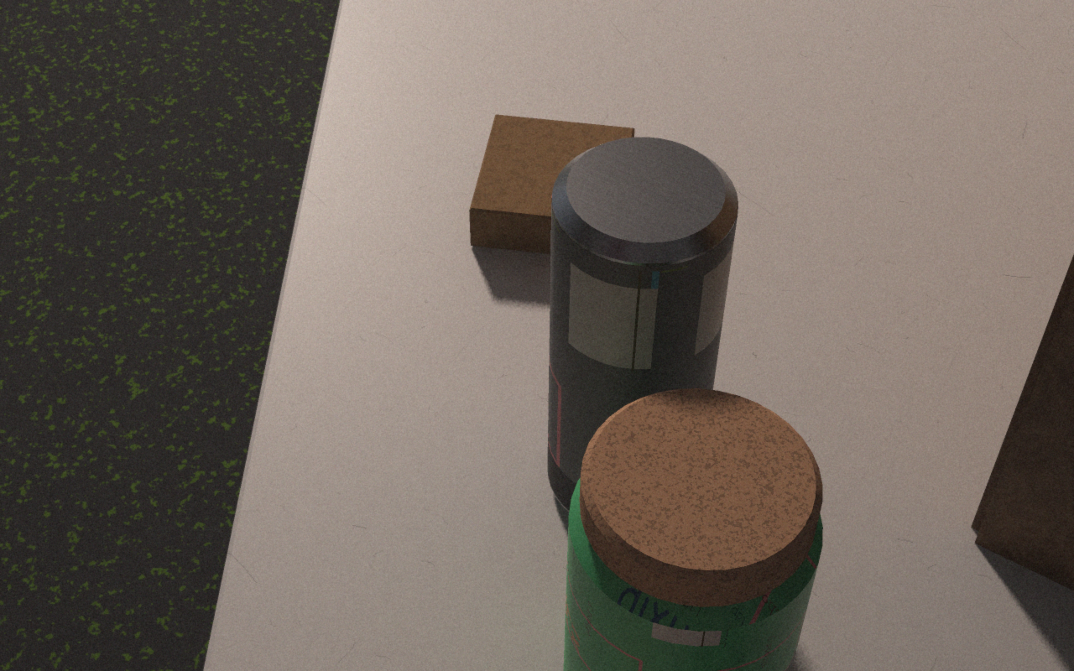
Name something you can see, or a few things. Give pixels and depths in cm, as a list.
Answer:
- jar [691, 538]: 36.1 cm

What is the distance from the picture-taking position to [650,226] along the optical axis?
1.328 feet

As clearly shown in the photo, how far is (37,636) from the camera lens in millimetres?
1295

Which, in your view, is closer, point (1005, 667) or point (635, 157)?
point (635, 157)

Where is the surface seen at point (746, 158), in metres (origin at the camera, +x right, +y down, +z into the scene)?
(0.090, -0.076, 0.631)

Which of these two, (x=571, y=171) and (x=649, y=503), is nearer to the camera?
(x=649, y=503)

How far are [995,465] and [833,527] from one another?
0.191ft

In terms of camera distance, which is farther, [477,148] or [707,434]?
[477,148]

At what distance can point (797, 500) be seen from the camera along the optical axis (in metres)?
0.37

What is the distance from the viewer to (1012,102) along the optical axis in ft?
2.16

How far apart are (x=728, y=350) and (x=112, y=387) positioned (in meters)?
1.06

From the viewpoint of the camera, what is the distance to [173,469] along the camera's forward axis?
142.1 cm

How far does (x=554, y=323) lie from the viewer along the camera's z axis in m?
0.45

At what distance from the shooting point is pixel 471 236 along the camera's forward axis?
0.59 m

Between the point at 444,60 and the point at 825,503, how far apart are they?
288 mm

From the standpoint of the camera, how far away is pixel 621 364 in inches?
17.00

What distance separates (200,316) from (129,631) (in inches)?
15.08

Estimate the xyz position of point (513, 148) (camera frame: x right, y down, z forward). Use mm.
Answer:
(-10, -77, 603)
